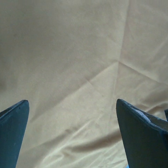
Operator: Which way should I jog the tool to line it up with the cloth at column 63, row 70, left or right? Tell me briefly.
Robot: For the cloth at column 63, row 70, it's left.
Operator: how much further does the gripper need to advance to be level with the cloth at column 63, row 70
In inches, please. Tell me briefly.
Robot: 2 inches along the approach axis.
